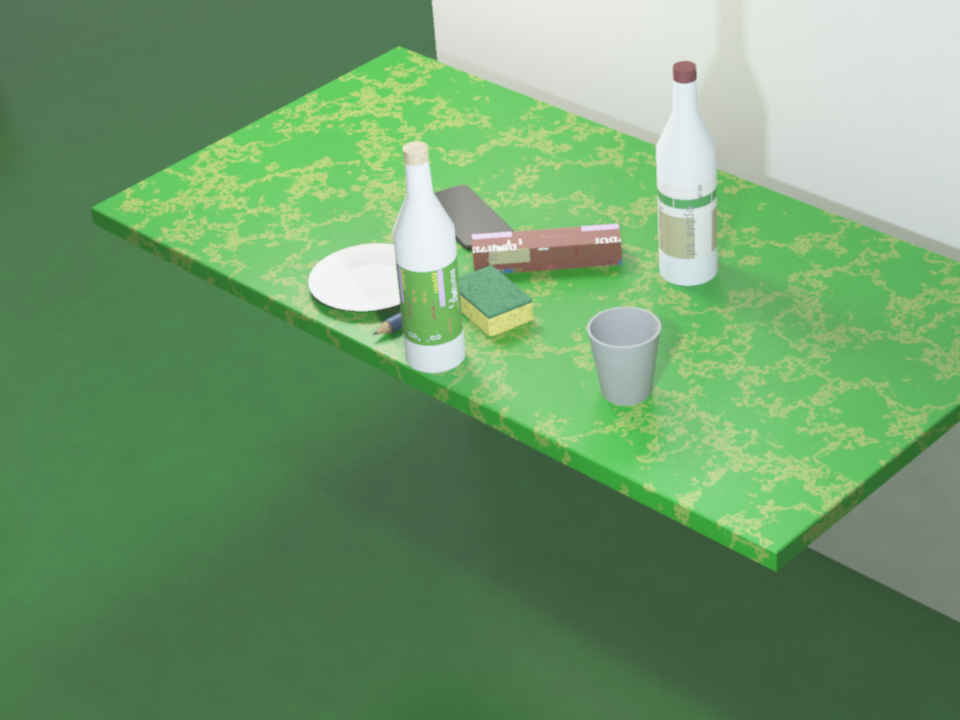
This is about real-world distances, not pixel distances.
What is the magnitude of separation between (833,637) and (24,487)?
1398mm

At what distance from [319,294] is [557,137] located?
0.521 m

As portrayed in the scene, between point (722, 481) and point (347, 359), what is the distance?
159.2 cm

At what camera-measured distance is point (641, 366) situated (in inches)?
107.49

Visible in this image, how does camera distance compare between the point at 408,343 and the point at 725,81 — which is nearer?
the point at 408,343

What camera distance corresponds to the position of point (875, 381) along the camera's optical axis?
9.099 ft

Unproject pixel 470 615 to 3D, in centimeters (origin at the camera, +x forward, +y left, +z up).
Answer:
(352.8, 1.5, -39.6)

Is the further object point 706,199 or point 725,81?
point 725,81

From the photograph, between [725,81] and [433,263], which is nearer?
[433,263]

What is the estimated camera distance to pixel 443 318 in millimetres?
2812

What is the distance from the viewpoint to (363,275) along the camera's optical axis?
9.989ft

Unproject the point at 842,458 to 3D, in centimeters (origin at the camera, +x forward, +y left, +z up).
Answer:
(265.2, -42.2, -11.5)

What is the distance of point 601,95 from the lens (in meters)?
3.461

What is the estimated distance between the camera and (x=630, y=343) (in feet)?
9.166

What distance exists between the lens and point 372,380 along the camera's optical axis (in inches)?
160.22

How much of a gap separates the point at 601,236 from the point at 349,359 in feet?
3.894

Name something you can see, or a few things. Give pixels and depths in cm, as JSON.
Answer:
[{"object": "sponge", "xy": [494, 301], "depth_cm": 291.7}, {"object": "phone", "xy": [469, 214], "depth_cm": 314.8}]

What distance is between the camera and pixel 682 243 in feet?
9.654
